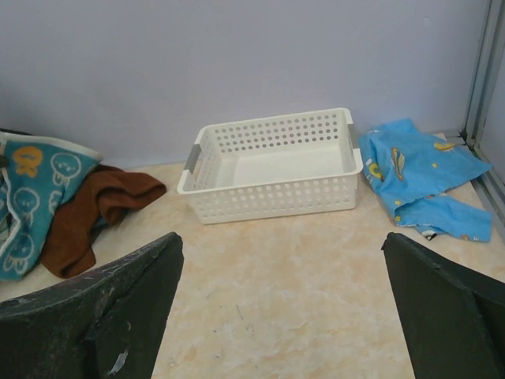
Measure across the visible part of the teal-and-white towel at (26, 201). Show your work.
Actual size ≈ 23.8 cm
Edge pixels: (5, 279), (45, 137)
Size in the image = √((45 - 5)² + (279 - 137)²) = 148 px
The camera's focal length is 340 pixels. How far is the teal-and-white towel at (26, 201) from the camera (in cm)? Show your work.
Distance from the camera = focal length × actual size / size in the image = 340 × 23.8 / 148 = 54.7 cm
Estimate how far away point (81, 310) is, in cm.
7.6
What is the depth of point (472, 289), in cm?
8.3
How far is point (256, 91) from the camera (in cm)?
68.1
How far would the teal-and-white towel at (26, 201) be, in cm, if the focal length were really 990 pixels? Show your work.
Distance from the camera = focal length × actual size / size in the image = 990 × 23.8 / 148 = 159.2 cm
